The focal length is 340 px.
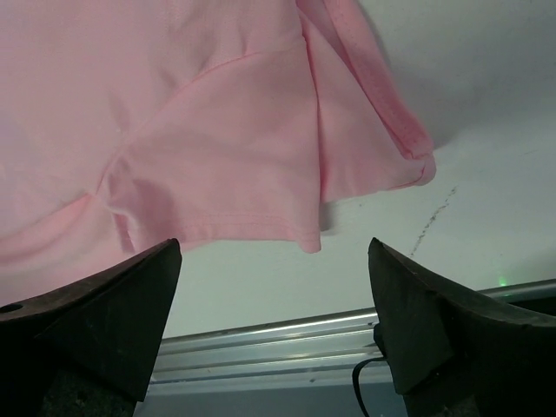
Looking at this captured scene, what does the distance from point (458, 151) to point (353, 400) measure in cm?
28.1

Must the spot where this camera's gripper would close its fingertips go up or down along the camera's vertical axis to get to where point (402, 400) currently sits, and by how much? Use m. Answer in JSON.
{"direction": "down", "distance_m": 0.042}

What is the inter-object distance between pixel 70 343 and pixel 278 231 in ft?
0.578

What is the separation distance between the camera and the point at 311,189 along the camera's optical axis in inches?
8.62

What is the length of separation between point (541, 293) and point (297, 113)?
0.196 m

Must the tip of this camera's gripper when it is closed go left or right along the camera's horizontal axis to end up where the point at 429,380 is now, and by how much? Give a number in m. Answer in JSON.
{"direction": "right", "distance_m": 0.042}

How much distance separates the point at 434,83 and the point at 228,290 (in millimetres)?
224

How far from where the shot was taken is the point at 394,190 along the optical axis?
207 millimetres

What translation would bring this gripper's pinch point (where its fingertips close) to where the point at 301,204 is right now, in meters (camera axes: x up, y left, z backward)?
(0.020, -0.016, -0.077)

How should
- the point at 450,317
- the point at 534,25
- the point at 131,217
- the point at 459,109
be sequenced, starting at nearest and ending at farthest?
the point at 450,317 → the point at 534,25 → the point at 459,109 → the point at 131,217

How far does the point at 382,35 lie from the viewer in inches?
6.41

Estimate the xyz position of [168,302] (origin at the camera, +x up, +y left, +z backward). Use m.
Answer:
(-0.038, 0.046, -0.135)

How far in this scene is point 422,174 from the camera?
19.6cm

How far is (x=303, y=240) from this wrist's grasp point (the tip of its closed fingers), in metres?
0.097

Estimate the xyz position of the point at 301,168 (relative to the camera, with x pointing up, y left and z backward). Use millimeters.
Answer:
(24, -10, -213)

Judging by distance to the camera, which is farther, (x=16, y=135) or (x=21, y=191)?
(x=21, y=191)

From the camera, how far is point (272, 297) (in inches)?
11.40

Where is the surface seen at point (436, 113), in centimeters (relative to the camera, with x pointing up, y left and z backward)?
(4.9, -7.9, -17.6)

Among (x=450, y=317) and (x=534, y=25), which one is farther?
(x=534, y=25)

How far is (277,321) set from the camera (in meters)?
0.307

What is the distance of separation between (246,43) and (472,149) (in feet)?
0.438

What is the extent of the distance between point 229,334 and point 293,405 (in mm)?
125

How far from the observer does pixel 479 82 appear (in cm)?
16.4

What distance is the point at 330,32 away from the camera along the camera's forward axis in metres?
0.168

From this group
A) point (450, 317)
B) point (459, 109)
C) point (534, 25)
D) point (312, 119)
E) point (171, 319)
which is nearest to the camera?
point (450, 317)

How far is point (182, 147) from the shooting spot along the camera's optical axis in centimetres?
22.6

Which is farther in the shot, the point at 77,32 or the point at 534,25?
the point at 77,32
